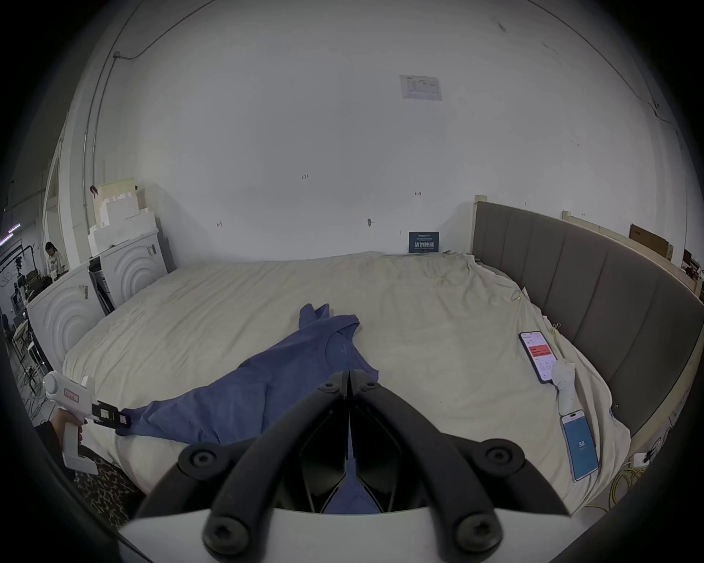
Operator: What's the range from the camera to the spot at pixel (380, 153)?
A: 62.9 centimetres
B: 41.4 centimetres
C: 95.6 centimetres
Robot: C
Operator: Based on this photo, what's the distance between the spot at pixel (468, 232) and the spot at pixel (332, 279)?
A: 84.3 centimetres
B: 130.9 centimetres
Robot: A
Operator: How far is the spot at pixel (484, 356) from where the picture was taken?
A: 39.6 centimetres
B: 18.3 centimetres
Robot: A
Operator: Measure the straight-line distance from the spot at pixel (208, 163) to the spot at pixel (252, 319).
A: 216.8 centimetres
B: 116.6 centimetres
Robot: B
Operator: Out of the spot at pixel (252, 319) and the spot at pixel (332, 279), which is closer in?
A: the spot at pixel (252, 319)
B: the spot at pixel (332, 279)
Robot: A
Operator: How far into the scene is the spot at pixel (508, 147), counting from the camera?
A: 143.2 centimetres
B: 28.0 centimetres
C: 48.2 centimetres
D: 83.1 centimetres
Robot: D
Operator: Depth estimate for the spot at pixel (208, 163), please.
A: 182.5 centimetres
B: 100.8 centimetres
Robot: B
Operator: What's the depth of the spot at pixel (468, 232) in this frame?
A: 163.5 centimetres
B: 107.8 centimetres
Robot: B
